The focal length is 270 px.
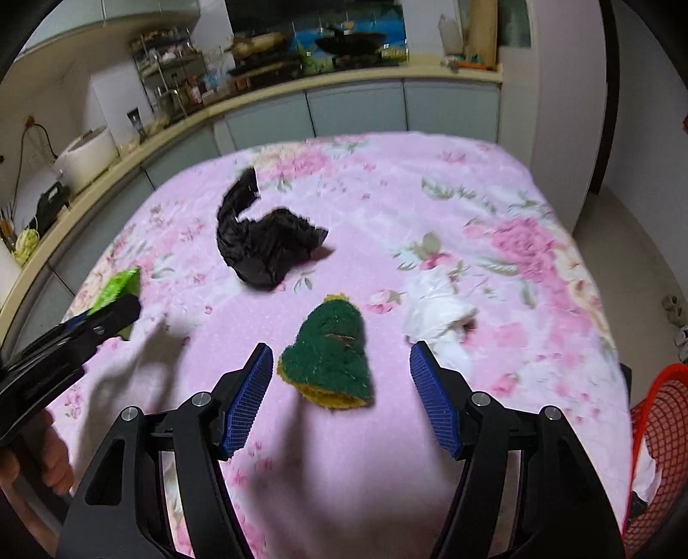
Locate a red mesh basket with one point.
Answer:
[662,434]

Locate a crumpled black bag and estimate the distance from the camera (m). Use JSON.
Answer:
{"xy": [262, 241], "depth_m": 0.179}

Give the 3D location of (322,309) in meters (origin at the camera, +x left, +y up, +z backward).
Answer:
(0.011, -0.015, -0.145)

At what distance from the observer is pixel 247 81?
105.4 centimetres

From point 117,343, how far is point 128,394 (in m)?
0.068

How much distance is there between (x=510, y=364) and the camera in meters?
0.123

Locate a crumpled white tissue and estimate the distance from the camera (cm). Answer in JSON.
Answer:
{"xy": [437, 312], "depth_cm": 13.6}

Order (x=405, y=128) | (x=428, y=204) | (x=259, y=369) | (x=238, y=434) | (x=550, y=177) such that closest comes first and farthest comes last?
(x=238, y=434) < (x=259, y=369) < (x=428, y=204) < (x=550, y=177) < (x=405, y=128)

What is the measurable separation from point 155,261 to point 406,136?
39.4 centimetres

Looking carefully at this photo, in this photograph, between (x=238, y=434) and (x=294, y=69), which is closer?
(x=238, y=434)

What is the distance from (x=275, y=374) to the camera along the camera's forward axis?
152mm

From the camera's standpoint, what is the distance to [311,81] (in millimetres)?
759

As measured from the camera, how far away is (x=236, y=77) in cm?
82.7

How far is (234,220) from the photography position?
0.173m

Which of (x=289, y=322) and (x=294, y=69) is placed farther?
(x=294, y=69)

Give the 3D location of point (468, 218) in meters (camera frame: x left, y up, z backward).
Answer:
(-0.112, 0.057, -0.209)

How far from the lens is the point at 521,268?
0.162m

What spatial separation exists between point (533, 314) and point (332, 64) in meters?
1.400

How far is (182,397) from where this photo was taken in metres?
0.148

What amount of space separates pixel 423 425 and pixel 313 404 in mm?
61
